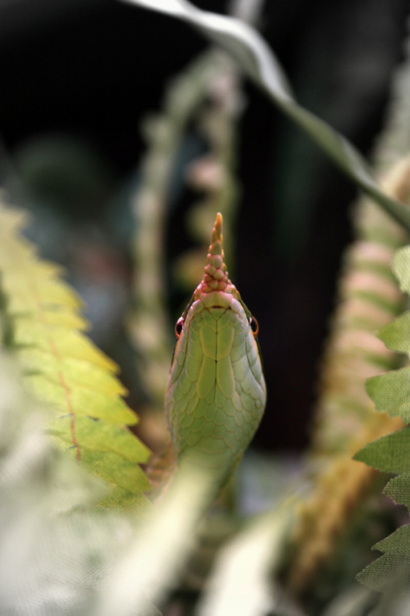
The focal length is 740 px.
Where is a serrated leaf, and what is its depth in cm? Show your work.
Position in the image: (80, 400)
Edges: (26, 382), (137, 420)
Size in the image = √((137 − 26)² + (420 − 382)²) = 117 px
Real size ≈ 1.8 cm
Distance from the camera = focal length × real size / size in the image = 740 × 1.8 / 117 = 11.4 cm
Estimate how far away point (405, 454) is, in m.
0.10
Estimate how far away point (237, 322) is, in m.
0.12
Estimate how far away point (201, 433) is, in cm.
13.1
